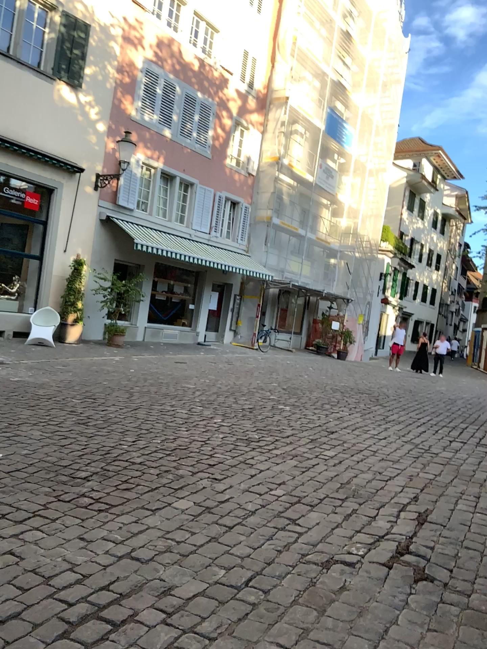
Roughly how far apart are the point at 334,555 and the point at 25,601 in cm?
156

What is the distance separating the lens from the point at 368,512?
3.69 metres

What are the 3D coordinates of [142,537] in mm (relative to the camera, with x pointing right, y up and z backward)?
(-552, -1209, -2977)

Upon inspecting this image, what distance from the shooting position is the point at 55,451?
4.48m

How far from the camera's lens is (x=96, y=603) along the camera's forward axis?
7.52ft

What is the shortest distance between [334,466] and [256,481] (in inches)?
38.3

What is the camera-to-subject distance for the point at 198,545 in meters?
2.94

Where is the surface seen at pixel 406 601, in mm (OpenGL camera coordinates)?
(757, -1315, -2514)

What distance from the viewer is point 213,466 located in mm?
4496

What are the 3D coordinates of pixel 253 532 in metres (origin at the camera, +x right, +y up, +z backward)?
(0.06, -1.26, -3.17)

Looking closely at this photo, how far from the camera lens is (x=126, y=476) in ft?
13.2

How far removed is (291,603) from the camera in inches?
94.7

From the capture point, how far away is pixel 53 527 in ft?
9.91

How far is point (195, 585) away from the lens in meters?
2.50
